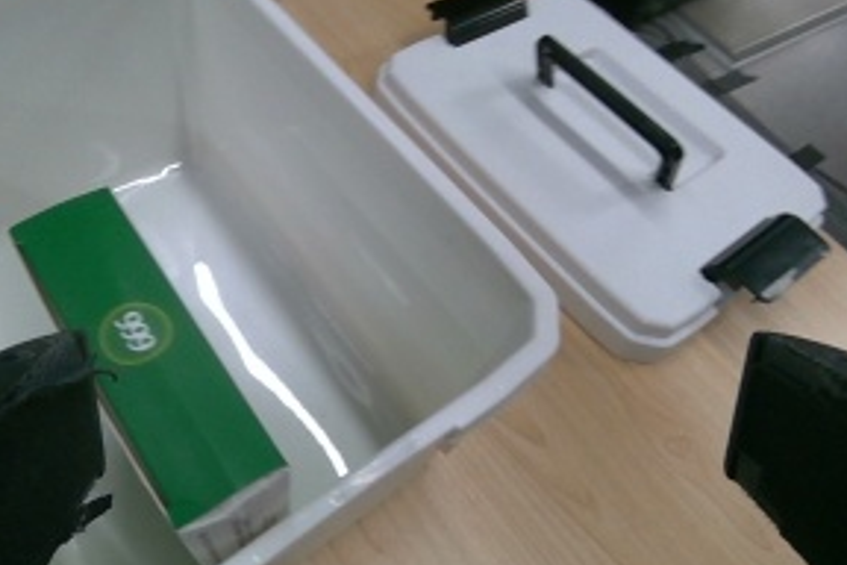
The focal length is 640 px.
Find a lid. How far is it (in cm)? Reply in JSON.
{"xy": [624, 175], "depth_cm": 35.7}
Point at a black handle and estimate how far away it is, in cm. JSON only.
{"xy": [554, 57], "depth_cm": 35.0}
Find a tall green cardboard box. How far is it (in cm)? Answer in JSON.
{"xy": [207, 457], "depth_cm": 13.8}
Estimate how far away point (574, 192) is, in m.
0.347
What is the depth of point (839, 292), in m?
0.370
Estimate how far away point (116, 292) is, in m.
0.155
